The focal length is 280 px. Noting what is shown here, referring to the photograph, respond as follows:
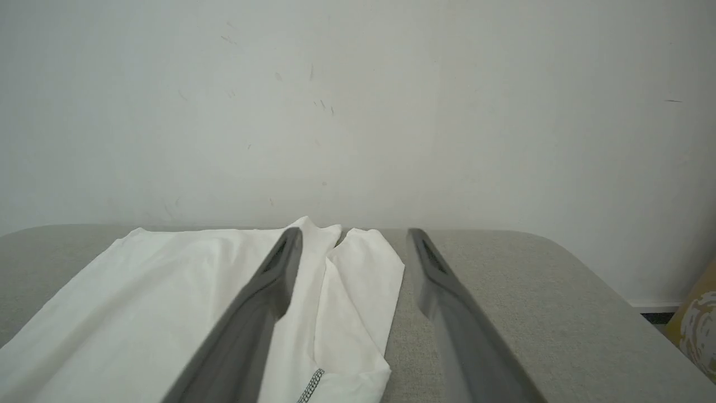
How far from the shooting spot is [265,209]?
0.636 meters

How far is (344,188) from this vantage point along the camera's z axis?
604 mm

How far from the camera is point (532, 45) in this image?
1.520ft

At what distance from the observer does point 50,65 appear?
52.2cm

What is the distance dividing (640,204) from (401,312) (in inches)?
25.43

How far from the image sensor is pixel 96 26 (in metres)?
0.489

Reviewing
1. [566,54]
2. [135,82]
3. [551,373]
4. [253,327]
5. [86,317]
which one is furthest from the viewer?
[135,82]

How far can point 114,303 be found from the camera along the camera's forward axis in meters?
0.312

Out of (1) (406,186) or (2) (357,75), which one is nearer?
(2) (357,75)

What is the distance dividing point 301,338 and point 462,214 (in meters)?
0.463

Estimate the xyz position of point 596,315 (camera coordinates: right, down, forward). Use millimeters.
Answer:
(278, 136, 306)

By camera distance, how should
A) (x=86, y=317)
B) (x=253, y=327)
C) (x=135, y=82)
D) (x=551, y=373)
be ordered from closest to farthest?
(x=253, y=327) < (x=551, y=373) < (x=86, y=317) < (x=135, y=82)

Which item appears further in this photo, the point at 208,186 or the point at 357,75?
the point at 208,186

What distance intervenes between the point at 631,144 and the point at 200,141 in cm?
87.4

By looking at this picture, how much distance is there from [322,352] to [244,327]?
0.218 metres

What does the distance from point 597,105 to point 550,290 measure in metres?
0.385

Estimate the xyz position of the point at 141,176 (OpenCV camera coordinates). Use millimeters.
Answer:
(-488, -52, 621)

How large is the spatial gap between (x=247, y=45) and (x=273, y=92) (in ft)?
0.293

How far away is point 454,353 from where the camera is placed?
65 mm

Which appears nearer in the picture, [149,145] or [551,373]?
[551,373]

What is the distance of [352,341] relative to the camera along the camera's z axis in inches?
10.47

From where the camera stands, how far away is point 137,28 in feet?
1.601

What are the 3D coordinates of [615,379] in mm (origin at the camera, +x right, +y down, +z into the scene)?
(236, 165, 235)
